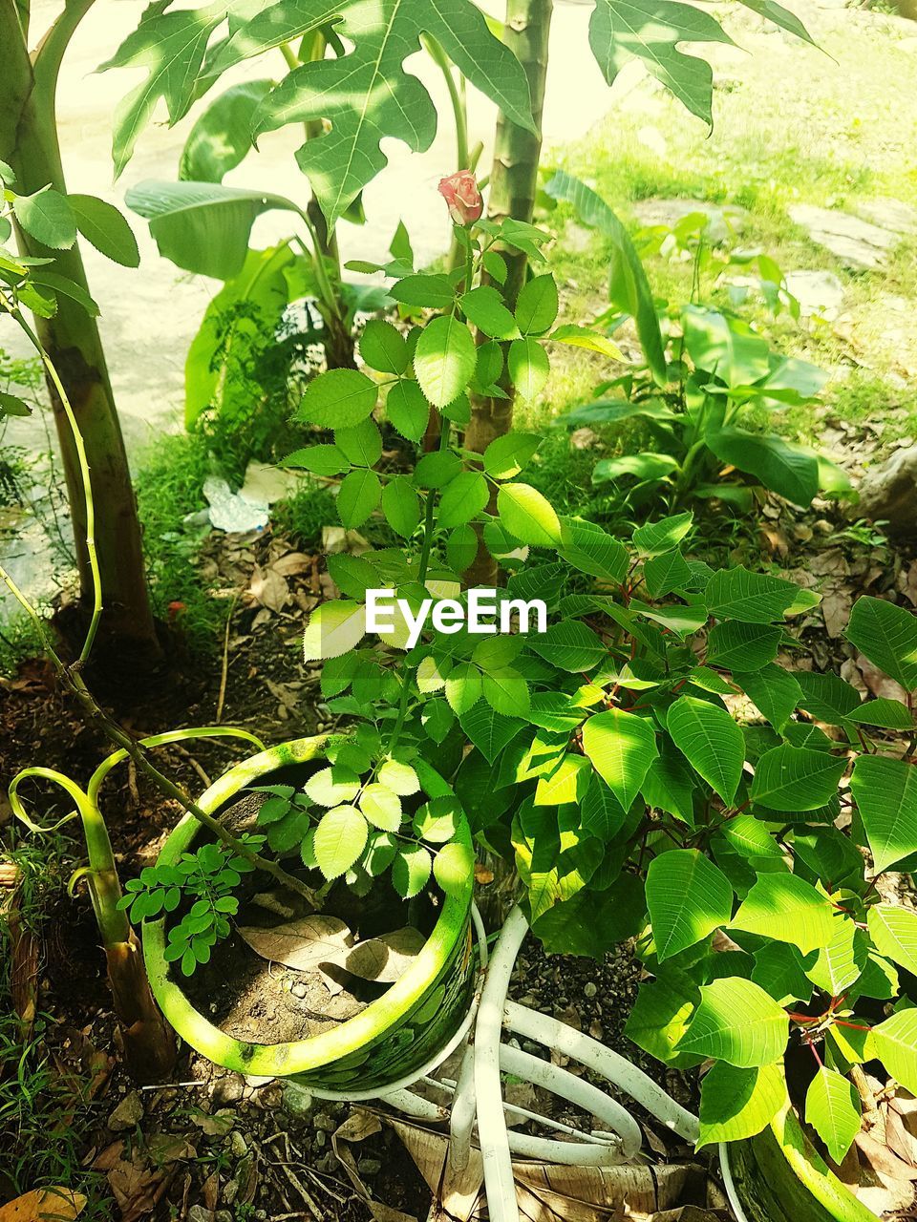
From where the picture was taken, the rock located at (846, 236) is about 8.9 ft away.
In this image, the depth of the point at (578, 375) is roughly 7.0 ft.
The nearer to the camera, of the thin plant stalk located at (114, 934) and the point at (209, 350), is the thin plant stalk located at (114, 934).
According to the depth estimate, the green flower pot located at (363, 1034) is 2.9 ft from the camera.
